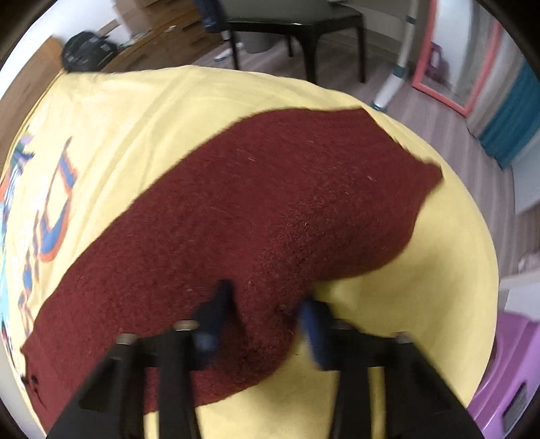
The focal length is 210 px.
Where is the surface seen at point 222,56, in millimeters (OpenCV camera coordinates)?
(-302, -1196, 1046)

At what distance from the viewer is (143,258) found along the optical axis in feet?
0.405

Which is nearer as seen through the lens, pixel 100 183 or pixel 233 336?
pixel 233 336

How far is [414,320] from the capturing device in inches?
3.60

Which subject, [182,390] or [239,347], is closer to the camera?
[182,390]

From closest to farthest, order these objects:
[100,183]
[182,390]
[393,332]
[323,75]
1. [182,390]
2. [393,332]
3. [100,183]
4. [323,75]

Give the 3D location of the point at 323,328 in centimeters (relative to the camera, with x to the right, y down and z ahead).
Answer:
(2.3, 4.0, 7.6)

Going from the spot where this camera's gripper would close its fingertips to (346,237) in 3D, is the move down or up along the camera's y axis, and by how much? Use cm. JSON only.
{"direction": "up", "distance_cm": 3.2}

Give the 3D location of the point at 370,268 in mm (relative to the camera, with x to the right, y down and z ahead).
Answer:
(59, 22, 107)

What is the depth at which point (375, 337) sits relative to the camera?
2.71 inches

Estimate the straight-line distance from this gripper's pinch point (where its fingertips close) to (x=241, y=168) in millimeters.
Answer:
79

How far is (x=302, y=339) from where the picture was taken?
0.333 ft

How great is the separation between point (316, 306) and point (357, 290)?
0.095ft

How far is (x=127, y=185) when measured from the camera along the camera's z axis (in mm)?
152

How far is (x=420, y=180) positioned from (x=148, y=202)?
7.87 inches

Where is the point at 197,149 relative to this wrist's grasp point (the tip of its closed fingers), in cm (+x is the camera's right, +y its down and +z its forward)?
(-5.4, -9.8, 1.5)

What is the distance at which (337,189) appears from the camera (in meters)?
0.115

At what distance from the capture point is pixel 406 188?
115 millimetres

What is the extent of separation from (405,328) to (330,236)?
2.88 inches

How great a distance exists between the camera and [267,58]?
37.27 inches

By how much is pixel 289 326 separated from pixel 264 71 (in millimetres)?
1231

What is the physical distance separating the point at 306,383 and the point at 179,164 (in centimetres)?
17.0

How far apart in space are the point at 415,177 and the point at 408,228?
0.042 meters

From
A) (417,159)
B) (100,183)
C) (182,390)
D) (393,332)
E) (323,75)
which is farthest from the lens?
(323,75)

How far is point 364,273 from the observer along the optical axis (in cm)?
10.8

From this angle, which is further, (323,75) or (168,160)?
(323,75)

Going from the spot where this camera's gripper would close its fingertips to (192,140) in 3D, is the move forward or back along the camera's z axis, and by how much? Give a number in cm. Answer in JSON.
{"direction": "forward", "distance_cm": 2.2}
